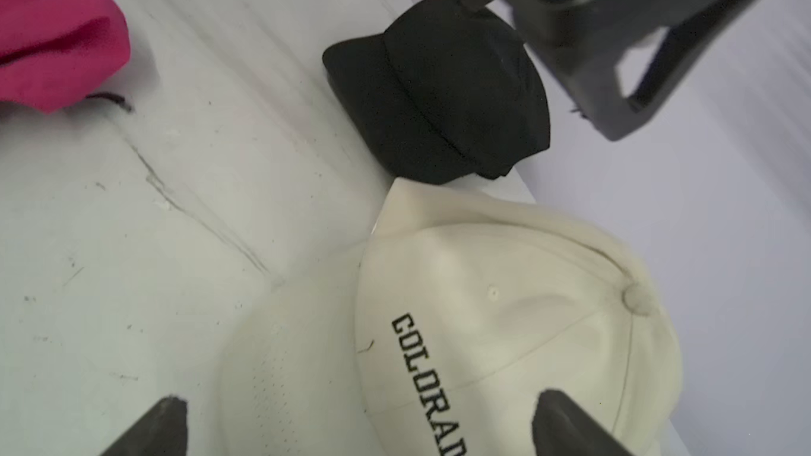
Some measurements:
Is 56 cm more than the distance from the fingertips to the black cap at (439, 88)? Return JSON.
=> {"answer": true}
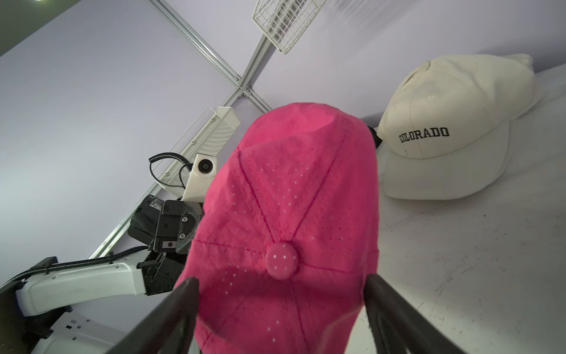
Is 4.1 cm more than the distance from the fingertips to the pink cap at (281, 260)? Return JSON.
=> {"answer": true}
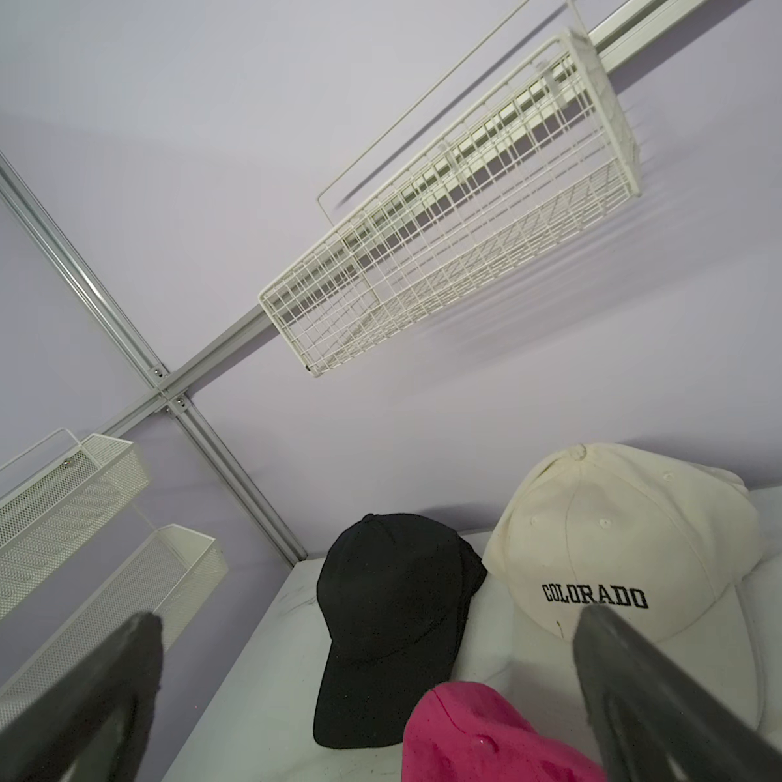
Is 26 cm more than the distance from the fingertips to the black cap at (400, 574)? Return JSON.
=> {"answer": false}
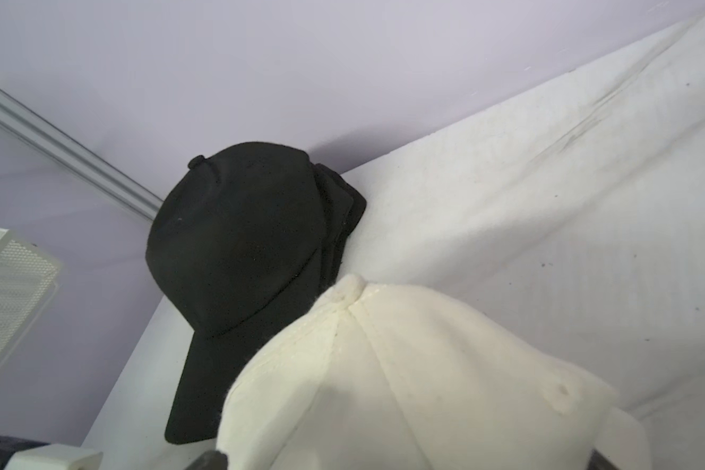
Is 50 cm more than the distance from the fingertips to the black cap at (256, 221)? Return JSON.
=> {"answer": true}
